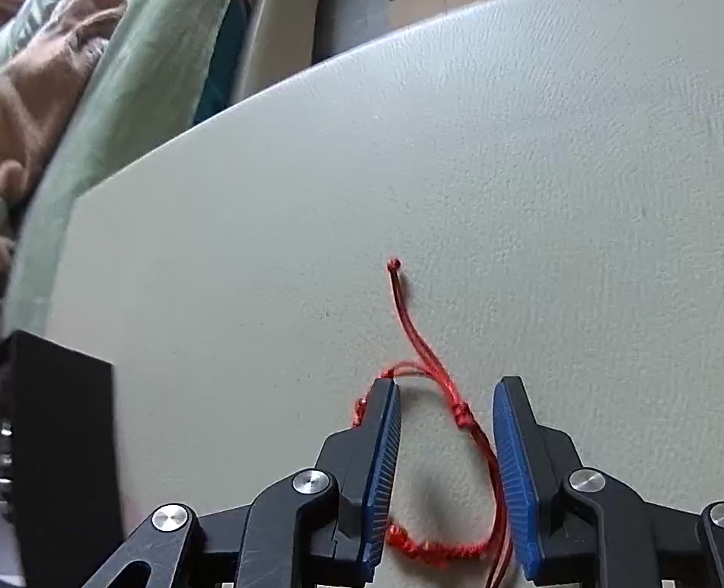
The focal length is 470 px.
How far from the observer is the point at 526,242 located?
0.445ft

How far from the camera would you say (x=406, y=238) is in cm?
15.7

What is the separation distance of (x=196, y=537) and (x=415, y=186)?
131 millimetres

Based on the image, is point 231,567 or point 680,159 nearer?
point 231,567

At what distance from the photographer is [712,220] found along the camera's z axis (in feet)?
0.351

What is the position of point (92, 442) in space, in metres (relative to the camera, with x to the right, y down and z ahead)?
(-0.128, 0.069, 0.185)

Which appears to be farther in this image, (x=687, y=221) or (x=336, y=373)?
(x=336, y=373)

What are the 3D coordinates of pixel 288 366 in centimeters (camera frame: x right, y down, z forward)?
(-2.6, 2.6, 16.4)

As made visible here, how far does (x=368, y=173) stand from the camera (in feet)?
0.574

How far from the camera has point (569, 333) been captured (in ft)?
0.397

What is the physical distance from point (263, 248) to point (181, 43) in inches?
16.46

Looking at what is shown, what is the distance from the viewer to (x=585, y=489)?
0.071 meters

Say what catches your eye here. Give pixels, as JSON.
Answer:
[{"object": "red bracelet", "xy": [459, 482]}]

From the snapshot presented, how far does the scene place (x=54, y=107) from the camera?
386 mm

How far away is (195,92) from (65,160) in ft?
0.573

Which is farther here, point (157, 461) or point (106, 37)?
point (106, 37)

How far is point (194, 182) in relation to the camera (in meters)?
0.230

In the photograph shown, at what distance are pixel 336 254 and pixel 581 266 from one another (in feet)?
0.280
